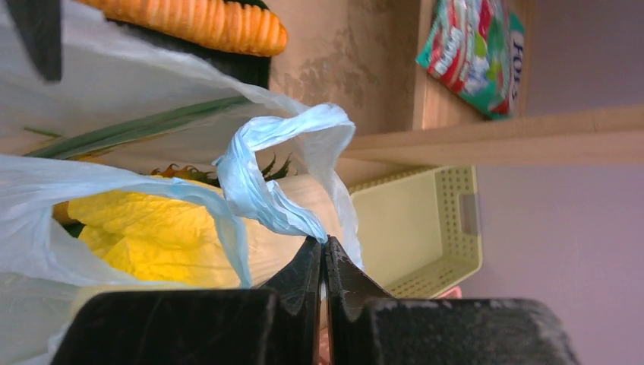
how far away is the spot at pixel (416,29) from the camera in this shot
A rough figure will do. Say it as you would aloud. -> six hundred eleven millimetres
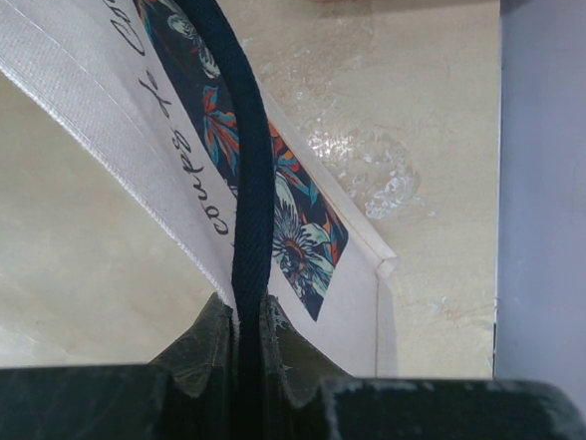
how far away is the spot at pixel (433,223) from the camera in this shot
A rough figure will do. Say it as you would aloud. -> four hundred four millimetres
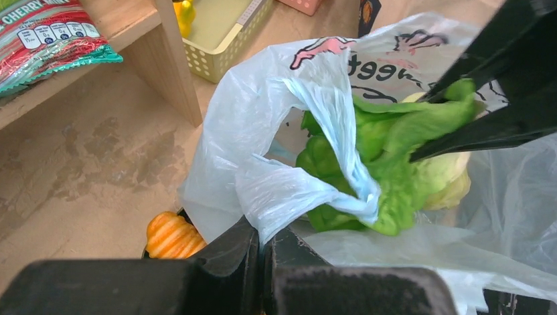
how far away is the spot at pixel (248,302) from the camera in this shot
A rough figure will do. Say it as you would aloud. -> seventy-three millimetres
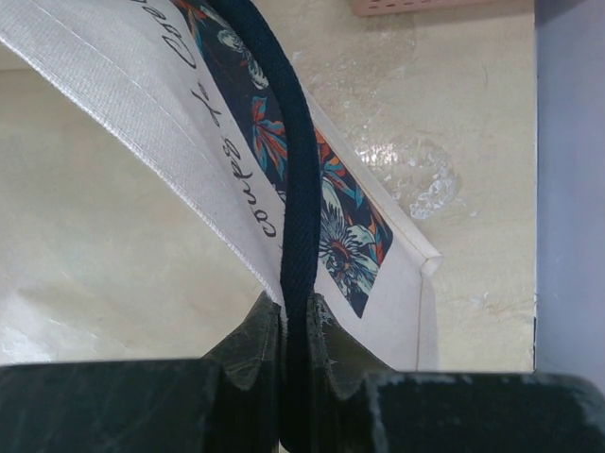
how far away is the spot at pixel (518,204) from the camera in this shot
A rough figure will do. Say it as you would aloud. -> three hundred eighty-six millimetres
